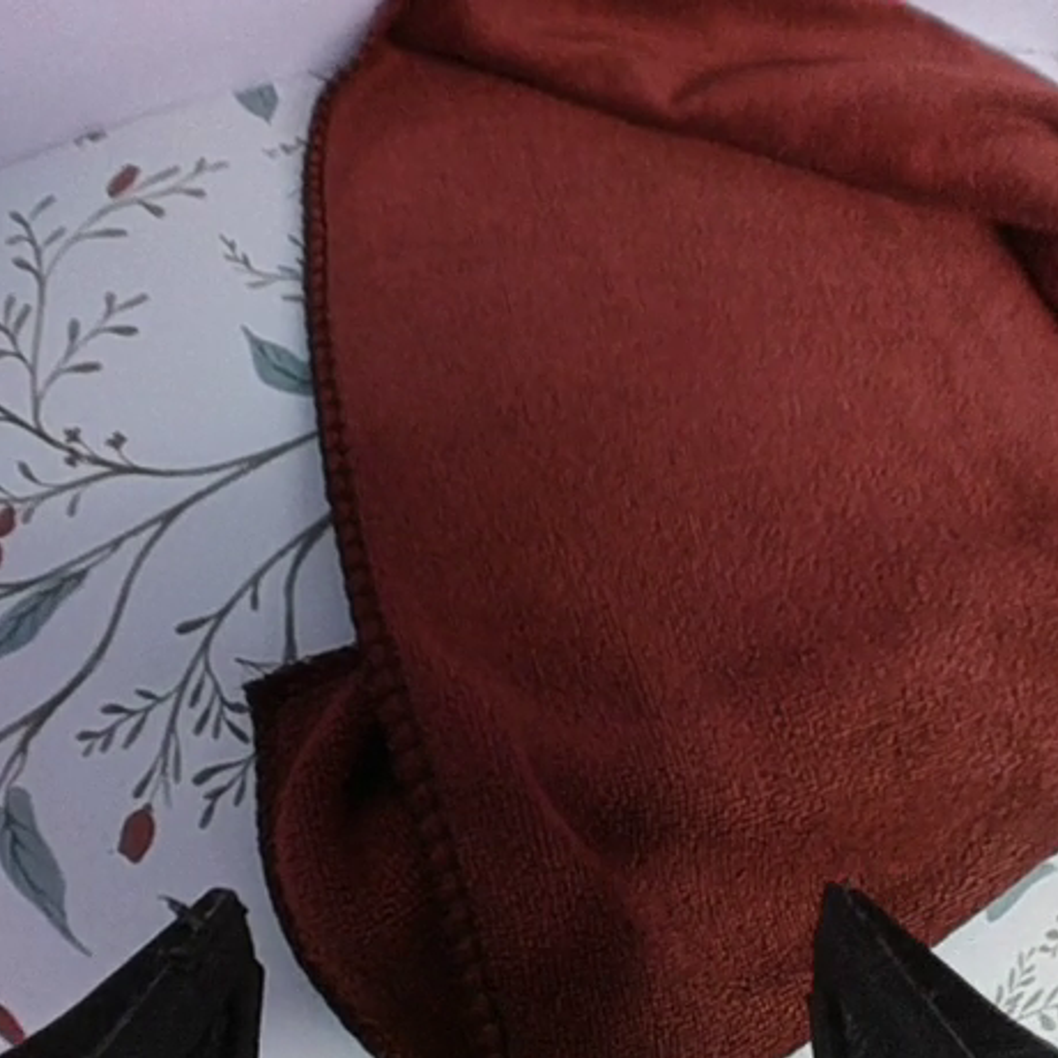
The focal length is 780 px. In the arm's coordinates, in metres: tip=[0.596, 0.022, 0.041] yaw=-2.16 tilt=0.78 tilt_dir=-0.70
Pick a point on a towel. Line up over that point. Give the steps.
Towel: pixel (796, 385)
Going straight down, the gripper lands at: (523, 919)
Error right in the picture ≈ 0.060 m
Error up in the picture ≈ 0.101 m
Picture right, in the arm's axes = (cos(yaw), sin(yaw)) = (cos(-2.16), sin(-2.16)) = (-0.556, -0.831)
Picture up, in the arm's axes = (-sin(yaw), cos(yaw)) = (0.831, -0.556)
Move = error right × picture right + error up × picture up = 0.060 × (-0.556, -0.831) + 0.101 × (0.831, -0.556) = (0.051, -0.106) m
Goal = tip + move = (0.596, 0.022) + (0.051, -0.106) = (0.647, -0.084) m
Distance to move = √(0.051² + (-0.106)²) = 0.118 m
Lined up to begin with (within 0.02 m)? 0.118 ≥ 0.02, so no
